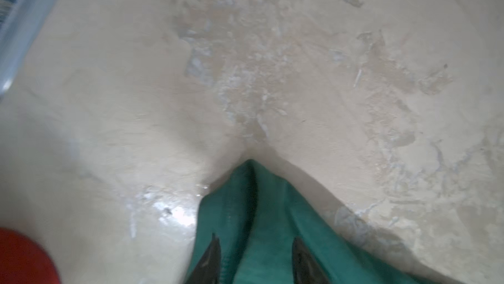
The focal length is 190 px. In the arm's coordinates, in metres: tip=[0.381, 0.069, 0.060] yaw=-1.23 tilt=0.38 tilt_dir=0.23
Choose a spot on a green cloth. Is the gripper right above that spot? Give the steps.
Green cloth: at (247, 210)
Where the gripper would land: (253, 212)
Error right in the image ≈ -0.004 m
Error up in the image ≈ 0.001 m
Image right, in the arm's axes = (cos(yaw), sin(yaw)) = (cos(-1.23), sin(-1.23)) = (0.334, -0.942)
Image up, in the arm's axes = (-sin(yaw), cos(yaw)) = (0.942, 0.334)
Move = error right × image right + error up × image up = -0.004 × (0.334, -0.942) + 0.001 × (0.942, 0.334) = (0.000, 0.004) m
Goal = tip + move = (0.381, 0.069) + (0.000, 0.004) = (0.381, 0.073) m
Length of the move = √(0.000² + 0.004²) = 0.004 m
Lined up (within 0.02 m)? 0.004 < 0.02, so yes
